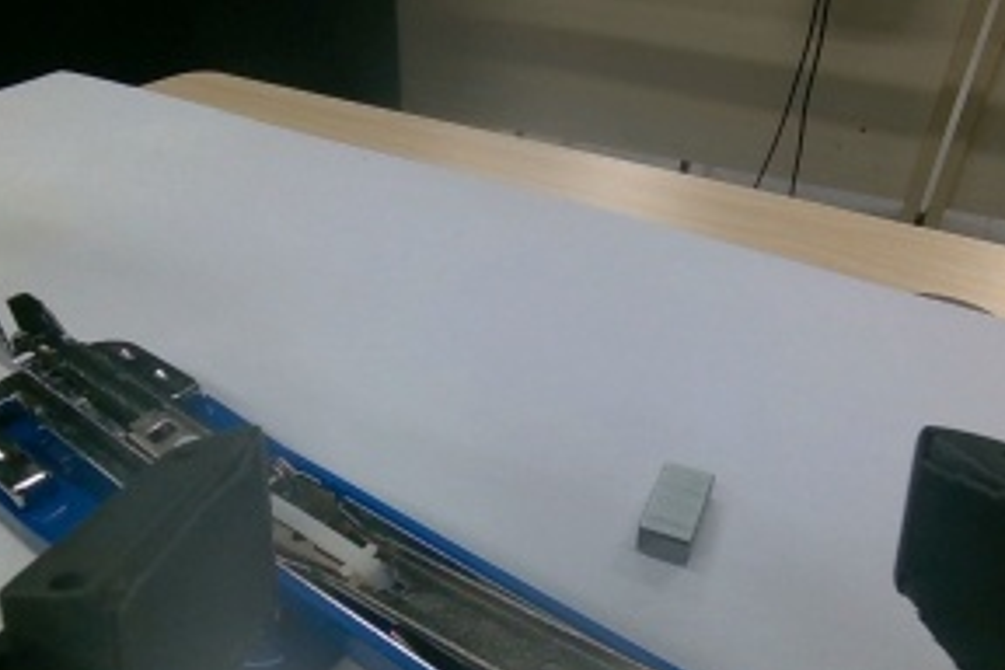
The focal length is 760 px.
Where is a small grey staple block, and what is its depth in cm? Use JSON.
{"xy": [682, 486], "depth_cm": 18.7}
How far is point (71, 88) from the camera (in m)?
0.472
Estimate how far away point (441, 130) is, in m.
0.457
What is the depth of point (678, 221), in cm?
35.9
